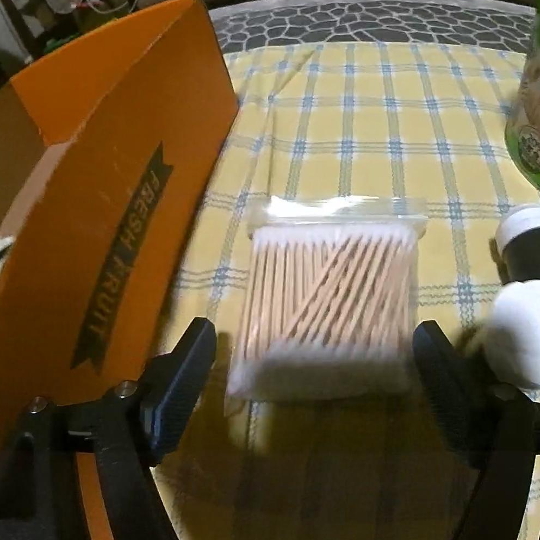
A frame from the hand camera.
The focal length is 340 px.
[INFO] object width the cotton swab bag at <329, 300>: 2.6 inches
[INFO] the box at <91, 158>/the cotton swab bag at <329, 300> closer to camera: The box
[INFO] Euclidean the cotton swab bag at <329, 300>–the box at <91, 158>: 3.8 inches
